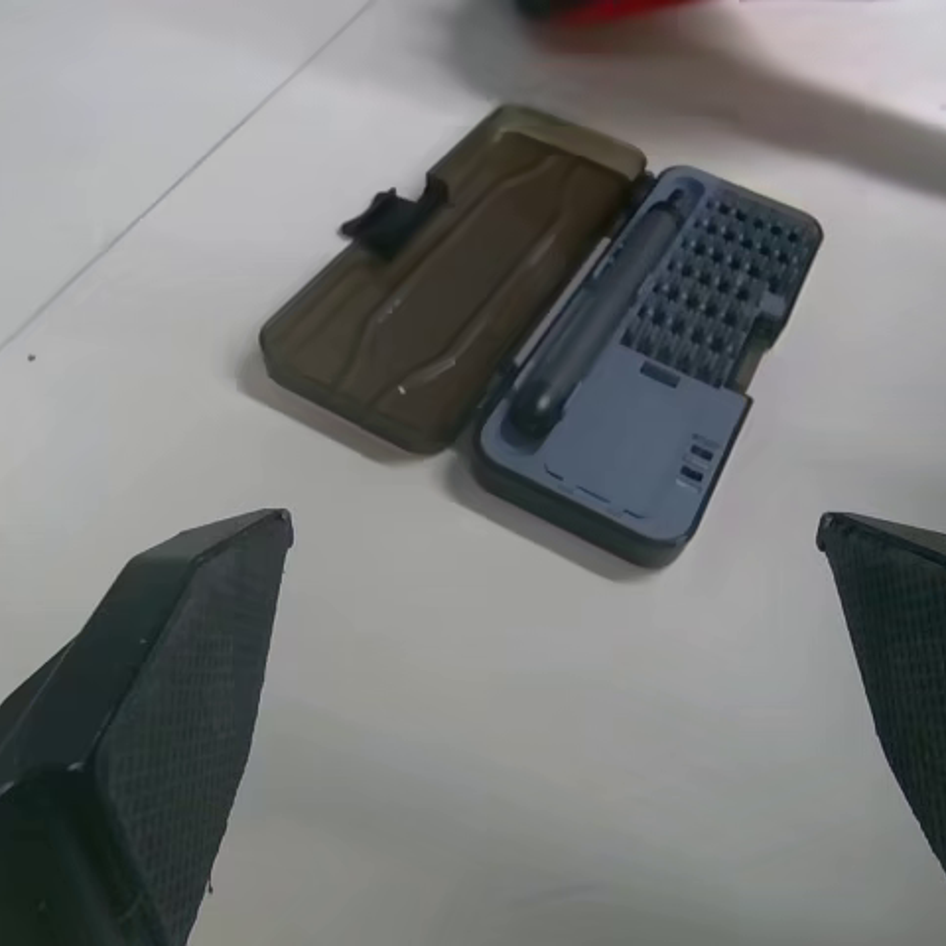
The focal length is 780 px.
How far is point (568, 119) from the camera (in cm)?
38.8
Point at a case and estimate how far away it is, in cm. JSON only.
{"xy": [572, 306], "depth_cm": 29.6}
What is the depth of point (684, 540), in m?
0.248
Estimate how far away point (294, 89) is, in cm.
38.2
